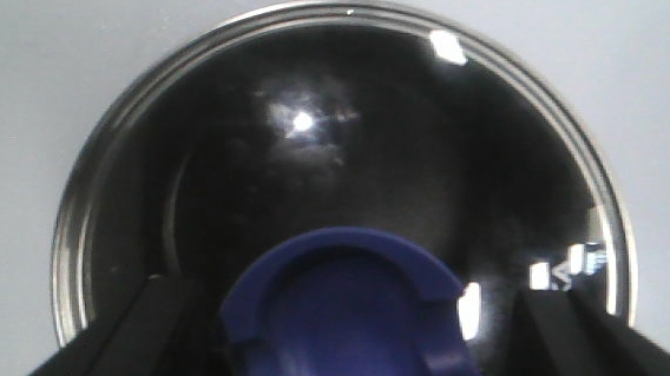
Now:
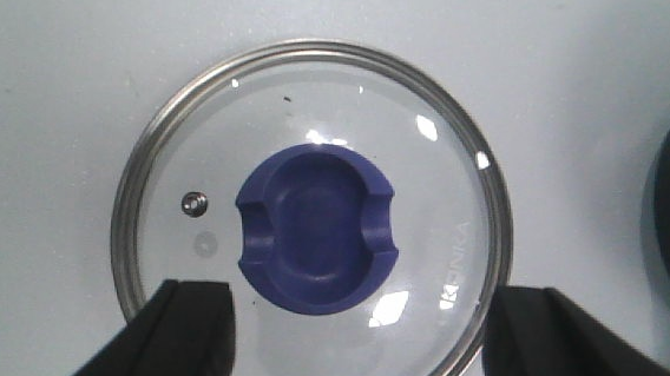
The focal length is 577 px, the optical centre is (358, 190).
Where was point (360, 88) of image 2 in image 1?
out of view
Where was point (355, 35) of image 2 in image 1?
out of view
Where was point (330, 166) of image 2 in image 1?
moved
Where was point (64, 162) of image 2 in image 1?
out of view
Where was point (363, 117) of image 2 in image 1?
out of view
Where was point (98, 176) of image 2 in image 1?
out of view
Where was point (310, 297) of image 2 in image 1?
moved
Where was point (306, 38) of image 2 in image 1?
out of view
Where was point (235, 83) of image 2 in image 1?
out of view
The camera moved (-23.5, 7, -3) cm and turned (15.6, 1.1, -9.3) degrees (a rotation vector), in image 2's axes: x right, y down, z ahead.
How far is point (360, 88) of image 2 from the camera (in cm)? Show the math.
In image 1: out of view, so can't triangulate
Depth ~ 27.3 cm
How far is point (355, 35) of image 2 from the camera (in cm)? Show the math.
In image 1: out of view, so can't triangulate
Depth ~ 27.6 cm
